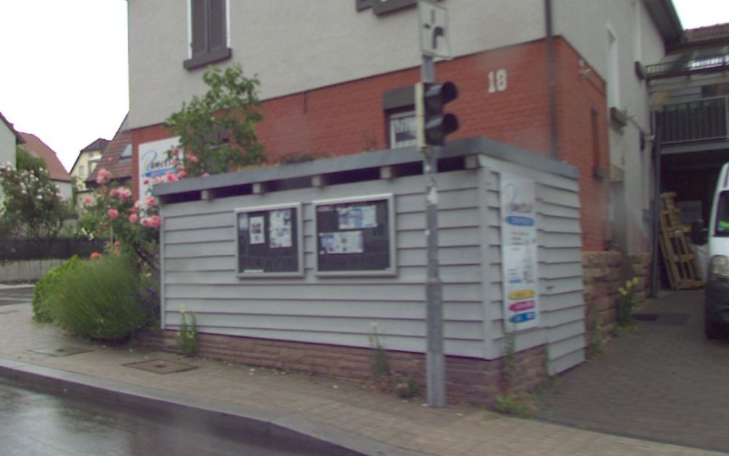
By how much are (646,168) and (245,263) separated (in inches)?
421

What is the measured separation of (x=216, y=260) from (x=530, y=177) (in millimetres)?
3687

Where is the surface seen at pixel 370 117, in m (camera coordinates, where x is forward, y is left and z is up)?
(11.36, -0.06, 1.62)

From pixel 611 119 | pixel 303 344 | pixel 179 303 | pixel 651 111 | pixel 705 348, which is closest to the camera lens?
pixel 303 344

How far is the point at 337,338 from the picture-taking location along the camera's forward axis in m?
7.81

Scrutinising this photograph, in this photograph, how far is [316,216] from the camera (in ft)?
26.0

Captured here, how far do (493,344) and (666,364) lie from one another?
11.3 ft

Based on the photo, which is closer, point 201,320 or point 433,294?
point 433,294

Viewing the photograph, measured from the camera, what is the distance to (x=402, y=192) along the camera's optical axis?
7393 millimetres

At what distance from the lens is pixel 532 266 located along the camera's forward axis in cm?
782

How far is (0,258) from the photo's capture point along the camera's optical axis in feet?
82.0

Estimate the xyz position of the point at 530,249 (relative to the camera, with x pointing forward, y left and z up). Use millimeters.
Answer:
(7756, -1631, -212)

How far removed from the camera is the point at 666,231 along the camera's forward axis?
16.9 meters

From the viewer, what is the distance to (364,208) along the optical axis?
7629 mm

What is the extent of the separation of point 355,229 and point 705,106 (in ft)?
38.9

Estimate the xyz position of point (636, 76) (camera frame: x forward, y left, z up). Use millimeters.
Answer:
(15627, -5275, 2897)

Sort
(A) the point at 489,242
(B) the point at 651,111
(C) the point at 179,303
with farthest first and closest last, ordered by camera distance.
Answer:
(B) the point at 651,111 → (C) the point at 179,303 → (A) the point at 489,242

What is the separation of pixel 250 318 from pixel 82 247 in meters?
22.4

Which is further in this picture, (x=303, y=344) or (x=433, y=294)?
(x=303, y=344)

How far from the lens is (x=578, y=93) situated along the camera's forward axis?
10552mm

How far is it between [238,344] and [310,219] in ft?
5.66

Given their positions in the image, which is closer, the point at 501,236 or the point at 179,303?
the point at 501,236

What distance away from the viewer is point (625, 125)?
1383 centimetres
